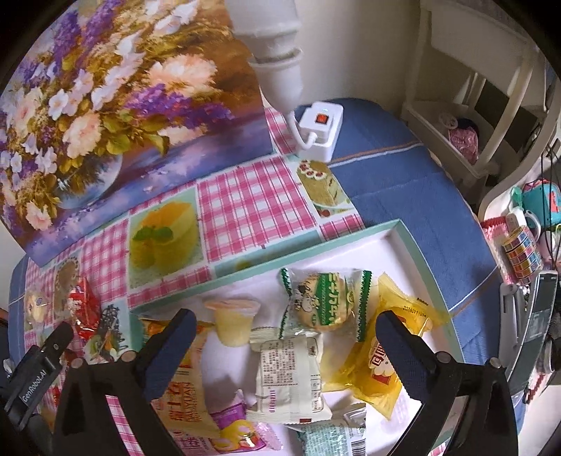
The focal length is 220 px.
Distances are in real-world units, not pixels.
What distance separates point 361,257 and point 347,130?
216mm

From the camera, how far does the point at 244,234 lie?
23.1 centimetres

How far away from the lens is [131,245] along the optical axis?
0.797ft

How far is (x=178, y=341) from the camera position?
8.1 cm

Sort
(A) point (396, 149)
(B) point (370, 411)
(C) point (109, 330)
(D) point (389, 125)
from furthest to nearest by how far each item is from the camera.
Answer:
1. (D) point (389, 125)
2. (A) point (396, 149)
3. (C) point (109, 330)
4. (B) point (370, 411)

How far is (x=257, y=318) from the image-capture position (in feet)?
0.629

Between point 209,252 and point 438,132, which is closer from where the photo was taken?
point 209,252

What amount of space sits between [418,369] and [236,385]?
0.163 m

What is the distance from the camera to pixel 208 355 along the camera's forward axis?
17.9 cm

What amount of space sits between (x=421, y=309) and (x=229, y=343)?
0.159m

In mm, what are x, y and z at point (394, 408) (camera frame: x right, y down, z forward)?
(105, 152, 140)

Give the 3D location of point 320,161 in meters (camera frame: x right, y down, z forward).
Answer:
(0.049, -0.114, 0.268)

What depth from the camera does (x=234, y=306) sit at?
0.540 feet

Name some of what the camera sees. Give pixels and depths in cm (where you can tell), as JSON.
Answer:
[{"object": "yellow packet", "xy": [382, 358]}, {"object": "orange-yellow packet", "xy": [186, 400]}, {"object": "pink sweet wrapper", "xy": [242, 431]}, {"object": "white switch box", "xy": [321, 130], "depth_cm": 22.6}, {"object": "green-and-white biscuit packet", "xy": [326, 305], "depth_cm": 17.0}, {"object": "small jelly cup", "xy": [233, 319], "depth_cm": 16.0}]

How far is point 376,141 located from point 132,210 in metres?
0.393

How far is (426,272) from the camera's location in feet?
0.559

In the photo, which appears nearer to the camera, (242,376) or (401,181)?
(242,376)

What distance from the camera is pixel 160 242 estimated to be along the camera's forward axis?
0.239 meters
